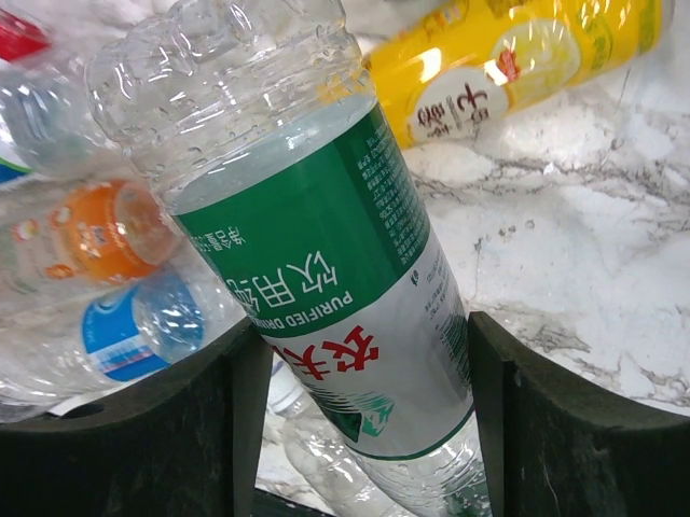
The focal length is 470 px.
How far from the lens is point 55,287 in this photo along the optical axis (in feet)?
0.973

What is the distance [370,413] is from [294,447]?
0.846ft

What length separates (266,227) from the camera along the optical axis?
0.339 ft

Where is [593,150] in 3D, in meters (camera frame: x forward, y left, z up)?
(0.280, -0.157, 0.068)

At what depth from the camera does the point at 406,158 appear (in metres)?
0.299

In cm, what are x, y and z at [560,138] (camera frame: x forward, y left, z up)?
(28.1, -13.5, 7.6)

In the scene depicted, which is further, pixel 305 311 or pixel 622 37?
pixel 622 37

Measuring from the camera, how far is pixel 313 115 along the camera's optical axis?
0.329ft

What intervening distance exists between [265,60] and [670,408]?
1.188 feet

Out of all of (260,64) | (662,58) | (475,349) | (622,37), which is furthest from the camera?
(662,58)

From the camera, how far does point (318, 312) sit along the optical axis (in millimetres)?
114

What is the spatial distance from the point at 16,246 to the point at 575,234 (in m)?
0.340

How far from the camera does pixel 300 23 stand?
103mm

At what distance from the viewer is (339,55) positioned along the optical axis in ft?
0.342

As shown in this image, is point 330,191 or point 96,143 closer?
point 330,191

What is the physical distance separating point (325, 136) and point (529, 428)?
0.070 meters

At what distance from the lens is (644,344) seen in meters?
0.304

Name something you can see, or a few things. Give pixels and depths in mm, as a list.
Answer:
- green label [330, 249]: 107 mm
